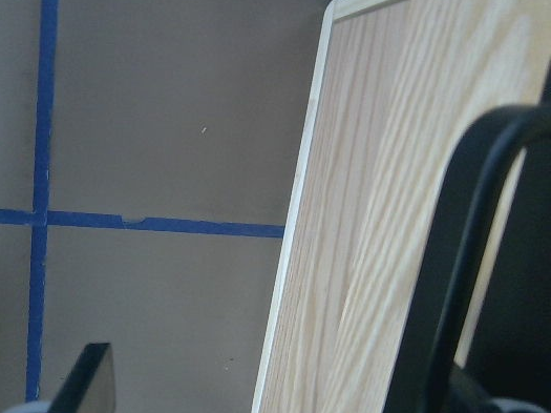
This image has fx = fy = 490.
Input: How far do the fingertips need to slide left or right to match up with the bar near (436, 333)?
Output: Best guess: 3.9 cm right.
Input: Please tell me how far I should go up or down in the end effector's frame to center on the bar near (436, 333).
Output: The bar near (436, 333) is 2.5 cm up.
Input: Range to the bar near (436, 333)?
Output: The bar near (436, 333) sits about 11.5 cm away.
